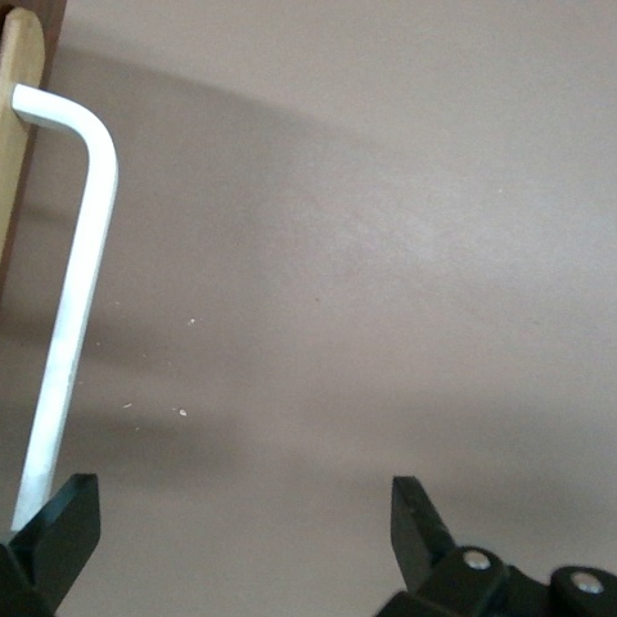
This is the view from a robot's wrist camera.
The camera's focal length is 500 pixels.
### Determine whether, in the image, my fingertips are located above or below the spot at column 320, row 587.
above

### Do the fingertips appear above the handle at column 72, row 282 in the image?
no

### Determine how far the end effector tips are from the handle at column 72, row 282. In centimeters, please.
about 8.9 centimeters

